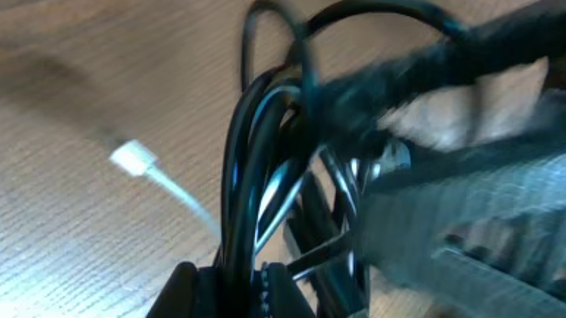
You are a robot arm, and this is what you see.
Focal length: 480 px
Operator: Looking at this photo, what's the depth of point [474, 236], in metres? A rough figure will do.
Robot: Around 0.08m.
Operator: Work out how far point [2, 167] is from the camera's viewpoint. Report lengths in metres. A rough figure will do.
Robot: Around 0.23m.
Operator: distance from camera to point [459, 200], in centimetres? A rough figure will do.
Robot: Around 7cm.
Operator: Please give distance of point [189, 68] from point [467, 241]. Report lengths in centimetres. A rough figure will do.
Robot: Around 24cm.
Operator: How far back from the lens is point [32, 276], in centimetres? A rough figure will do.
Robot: Around 24cm.
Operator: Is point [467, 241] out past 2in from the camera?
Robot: Yes.
